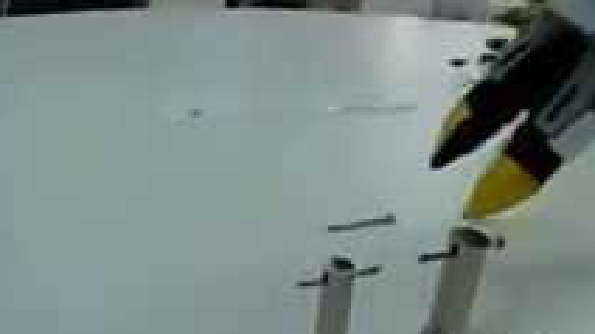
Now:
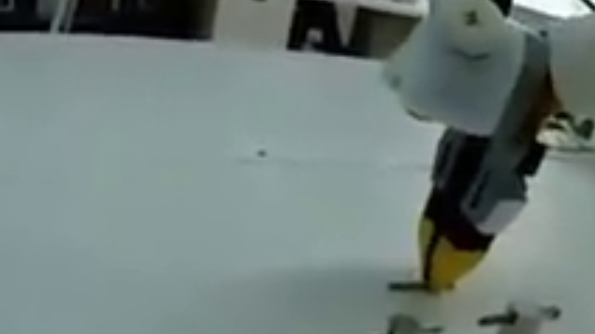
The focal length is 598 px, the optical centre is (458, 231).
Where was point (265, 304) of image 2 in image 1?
[203, 264]
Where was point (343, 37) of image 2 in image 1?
out of view
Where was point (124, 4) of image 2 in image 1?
out of view
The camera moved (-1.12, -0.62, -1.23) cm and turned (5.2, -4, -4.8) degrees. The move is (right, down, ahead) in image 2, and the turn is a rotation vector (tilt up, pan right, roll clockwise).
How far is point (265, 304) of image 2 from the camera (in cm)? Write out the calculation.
Match in image 1: (203, 264)
Lens distortion: too large to triangulate
Depth ≈ 34.4 cm
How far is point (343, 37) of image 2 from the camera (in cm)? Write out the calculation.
Match in image 1: out of view, so can't triangulate
Depth ≈ 416.6 cm
